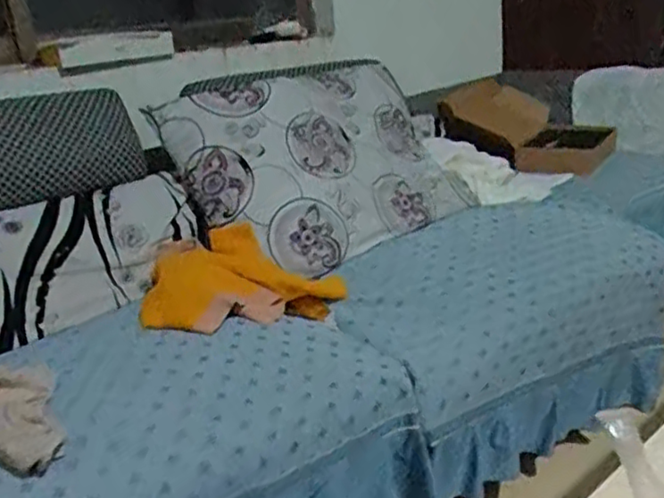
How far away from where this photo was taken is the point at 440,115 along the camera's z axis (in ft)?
6.96

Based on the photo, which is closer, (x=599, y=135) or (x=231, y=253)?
(x=231, y=253)

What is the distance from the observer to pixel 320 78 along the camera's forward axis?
169.1cm

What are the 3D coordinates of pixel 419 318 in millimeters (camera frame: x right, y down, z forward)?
(180, 142, 1367)

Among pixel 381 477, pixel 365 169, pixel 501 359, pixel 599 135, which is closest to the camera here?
pixel 381 477

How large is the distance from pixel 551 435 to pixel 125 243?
1048 millimetres

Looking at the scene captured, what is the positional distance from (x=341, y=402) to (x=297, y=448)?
0.378 ft

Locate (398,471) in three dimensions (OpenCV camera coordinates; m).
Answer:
(0.118, 0.394, 1.180)

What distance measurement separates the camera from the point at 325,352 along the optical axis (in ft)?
4.08

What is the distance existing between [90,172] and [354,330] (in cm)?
73.6

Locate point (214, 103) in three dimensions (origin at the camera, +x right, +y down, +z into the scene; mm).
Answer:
(-272, -336, 1546)

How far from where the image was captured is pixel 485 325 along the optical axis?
129.3 centimetres

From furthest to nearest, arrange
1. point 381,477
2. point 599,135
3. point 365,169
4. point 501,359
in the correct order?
point 599,135 → point 365,169 → point 501,359 → point 381,477

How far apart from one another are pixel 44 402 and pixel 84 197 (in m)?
0.50

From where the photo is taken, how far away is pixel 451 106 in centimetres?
219.2

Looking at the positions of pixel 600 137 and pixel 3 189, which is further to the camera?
pixel 600 137

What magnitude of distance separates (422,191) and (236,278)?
0.57m

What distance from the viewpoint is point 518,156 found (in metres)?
2.14

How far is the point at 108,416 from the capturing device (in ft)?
3.44

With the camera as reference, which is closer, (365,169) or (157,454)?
(157,454)

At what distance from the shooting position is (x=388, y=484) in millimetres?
1174

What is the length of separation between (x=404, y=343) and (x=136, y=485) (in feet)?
1.84

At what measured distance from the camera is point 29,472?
922mm
